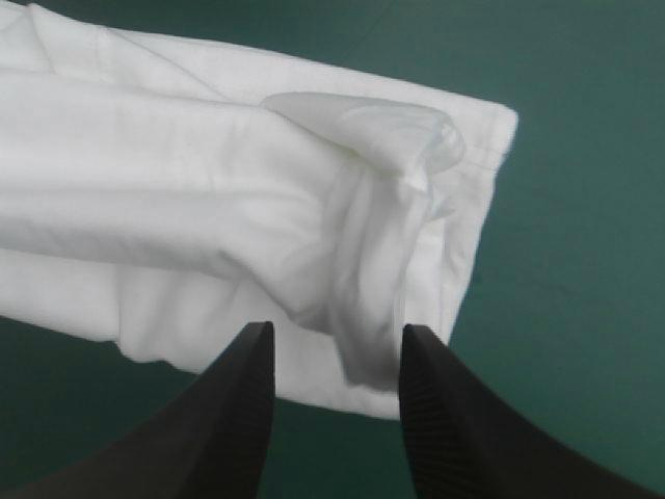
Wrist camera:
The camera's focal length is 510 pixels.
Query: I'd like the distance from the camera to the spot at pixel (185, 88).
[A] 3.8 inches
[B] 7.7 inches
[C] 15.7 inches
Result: B
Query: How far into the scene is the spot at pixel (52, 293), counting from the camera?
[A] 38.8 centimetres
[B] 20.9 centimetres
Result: B
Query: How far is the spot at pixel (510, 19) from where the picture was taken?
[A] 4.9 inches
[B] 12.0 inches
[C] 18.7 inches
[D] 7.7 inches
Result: D
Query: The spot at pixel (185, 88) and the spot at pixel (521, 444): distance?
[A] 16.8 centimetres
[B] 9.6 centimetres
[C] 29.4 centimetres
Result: A
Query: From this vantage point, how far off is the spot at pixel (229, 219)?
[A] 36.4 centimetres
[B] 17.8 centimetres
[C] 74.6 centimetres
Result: B
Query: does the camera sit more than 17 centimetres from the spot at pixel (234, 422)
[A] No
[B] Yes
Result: A
